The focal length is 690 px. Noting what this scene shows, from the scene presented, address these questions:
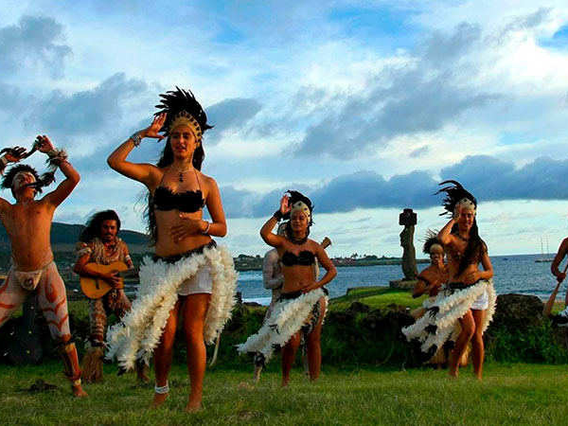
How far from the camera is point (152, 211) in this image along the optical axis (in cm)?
566

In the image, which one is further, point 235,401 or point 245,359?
point 245,359

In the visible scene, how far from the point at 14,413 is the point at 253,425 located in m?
2.24

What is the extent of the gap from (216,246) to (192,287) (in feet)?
1.30

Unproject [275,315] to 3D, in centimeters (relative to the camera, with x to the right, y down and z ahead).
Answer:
(-9, 111, 747)

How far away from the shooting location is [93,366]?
28.5 ft

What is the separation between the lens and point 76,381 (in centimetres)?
711

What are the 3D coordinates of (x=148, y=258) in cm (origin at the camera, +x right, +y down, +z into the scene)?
(-110, 37, 563)

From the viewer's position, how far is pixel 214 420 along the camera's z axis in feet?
15.7

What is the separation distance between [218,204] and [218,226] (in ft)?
0.68

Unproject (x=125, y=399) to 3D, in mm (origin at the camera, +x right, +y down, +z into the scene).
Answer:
(-1425, 1672, 6235)

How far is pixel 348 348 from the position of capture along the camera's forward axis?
35.9 ft

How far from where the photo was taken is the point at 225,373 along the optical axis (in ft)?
33.6

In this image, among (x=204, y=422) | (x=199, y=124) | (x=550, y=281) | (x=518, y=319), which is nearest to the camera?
(x=204, y=422)

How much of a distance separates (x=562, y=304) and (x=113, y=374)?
10098 millimetres

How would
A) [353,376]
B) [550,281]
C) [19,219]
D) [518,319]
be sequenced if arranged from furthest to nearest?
[550,281] → [518,319] → [353,376] → [19,219]

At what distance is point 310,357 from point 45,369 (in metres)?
5.10

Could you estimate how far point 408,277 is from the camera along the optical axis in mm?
18629

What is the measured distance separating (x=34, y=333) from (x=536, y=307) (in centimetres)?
834

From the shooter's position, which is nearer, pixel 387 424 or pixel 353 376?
pixel 387 424

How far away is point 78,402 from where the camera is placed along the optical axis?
20.5ft

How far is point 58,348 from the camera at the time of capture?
721 cm

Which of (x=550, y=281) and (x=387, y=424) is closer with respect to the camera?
(x=387, y=424)
